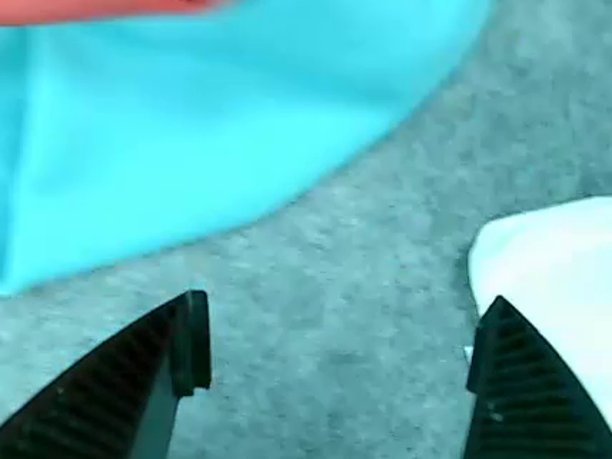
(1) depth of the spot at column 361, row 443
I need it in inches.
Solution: It's roughly 10.5 inches from the lens.
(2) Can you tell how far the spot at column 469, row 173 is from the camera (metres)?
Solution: Depth: 0.223 metres.
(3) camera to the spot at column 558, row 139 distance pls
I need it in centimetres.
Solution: 22.3 centimetres.
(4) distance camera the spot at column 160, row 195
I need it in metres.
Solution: I'd say 0.199 metres.
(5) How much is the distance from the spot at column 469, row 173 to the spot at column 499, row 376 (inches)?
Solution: I'd say 4.9 inches.
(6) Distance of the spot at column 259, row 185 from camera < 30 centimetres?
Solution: Yep.
